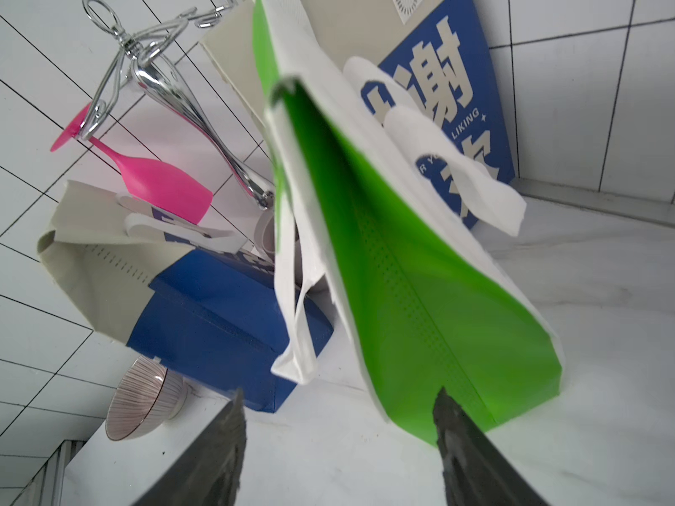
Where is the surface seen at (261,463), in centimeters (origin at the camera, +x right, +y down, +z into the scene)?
(-8.1, 20.9, 30.2)

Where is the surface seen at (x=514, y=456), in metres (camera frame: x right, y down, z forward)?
(0.130, 0.140, 0.207)

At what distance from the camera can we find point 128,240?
0.619ft

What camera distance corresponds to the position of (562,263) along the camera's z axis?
0.860 feet

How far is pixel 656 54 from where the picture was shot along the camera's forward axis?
19.3cm

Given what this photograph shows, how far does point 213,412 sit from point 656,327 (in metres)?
0.459

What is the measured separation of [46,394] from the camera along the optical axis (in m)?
0.477

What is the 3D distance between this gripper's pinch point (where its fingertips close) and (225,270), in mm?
174

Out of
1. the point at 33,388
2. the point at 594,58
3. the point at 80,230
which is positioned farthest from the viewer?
the point at 33,388

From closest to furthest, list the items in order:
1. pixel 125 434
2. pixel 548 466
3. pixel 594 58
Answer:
pixel 548 466 → pixel 594 58 → pixel 125 434

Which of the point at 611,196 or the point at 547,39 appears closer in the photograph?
the point at 547,39

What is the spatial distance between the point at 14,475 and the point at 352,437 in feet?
2.081

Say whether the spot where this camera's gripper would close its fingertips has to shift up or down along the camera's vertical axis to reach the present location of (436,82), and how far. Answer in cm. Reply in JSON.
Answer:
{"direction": "up", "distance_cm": 18.3}

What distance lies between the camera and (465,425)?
7.8 cm

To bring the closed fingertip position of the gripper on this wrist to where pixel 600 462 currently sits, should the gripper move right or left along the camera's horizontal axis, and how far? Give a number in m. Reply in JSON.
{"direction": "right", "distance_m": 0.173}

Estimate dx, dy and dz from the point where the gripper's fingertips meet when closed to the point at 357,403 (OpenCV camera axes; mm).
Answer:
(19, 91, 190)

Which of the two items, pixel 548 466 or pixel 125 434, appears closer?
pixel 548 466

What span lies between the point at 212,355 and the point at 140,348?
59 millimetres

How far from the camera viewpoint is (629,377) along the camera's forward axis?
0.200 metres

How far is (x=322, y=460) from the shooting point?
0.893 ft

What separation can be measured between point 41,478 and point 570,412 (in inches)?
30.84

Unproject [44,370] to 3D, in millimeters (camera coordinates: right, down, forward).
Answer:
(-481, 179, 465)

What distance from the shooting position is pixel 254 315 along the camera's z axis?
270 millimetres

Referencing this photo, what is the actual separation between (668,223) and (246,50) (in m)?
0.361

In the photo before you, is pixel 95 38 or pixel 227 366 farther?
pixel 95 38

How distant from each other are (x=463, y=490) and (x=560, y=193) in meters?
0.329

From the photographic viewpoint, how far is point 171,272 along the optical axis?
218mm
